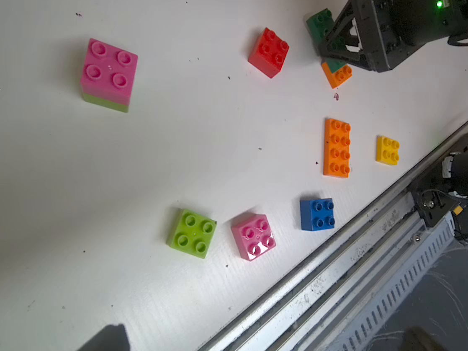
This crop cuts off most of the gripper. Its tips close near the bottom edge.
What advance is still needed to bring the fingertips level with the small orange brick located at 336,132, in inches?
10 in
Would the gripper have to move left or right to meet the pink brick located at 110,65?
Left
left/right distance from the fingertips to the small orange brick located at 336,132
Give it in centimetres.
Right by 9 cm
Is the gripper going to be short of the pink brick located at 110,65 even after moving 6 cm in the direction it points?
Yes
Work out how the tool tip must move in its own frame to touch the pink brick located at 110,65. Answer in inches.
Left by 4 in / up by 3 in / forward by 6 in
